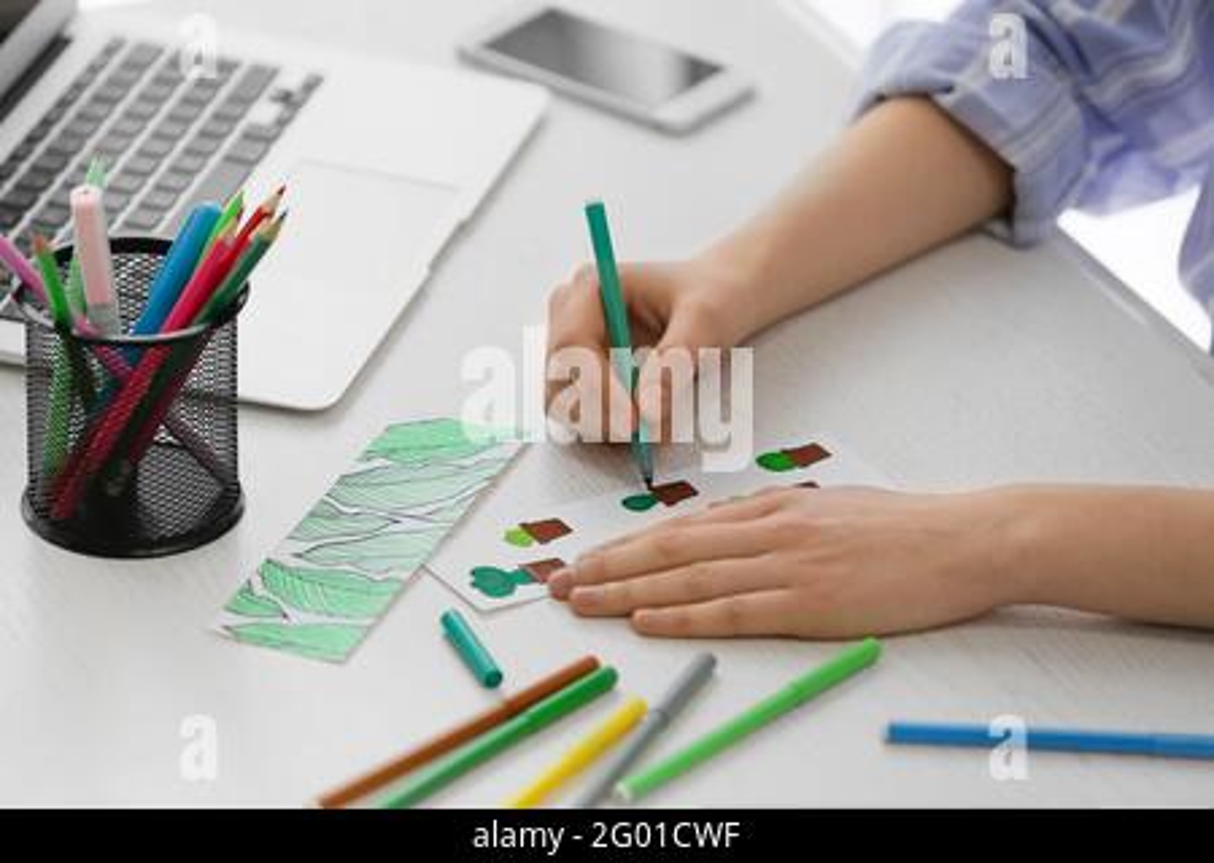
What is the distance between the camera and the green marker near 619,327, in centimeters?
132 cm from the camera.
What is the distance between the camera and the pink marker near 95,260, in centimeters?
121 cm from the camera.
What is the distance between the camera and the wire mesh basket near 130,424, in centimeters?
122 cm from the camera.
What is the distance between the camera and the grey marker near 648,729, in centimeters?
116 cm from the camera.
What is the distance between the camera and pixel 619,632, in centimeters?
122 cm from the camera.
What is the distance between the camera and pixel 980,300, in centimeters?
144 cm from the camera.
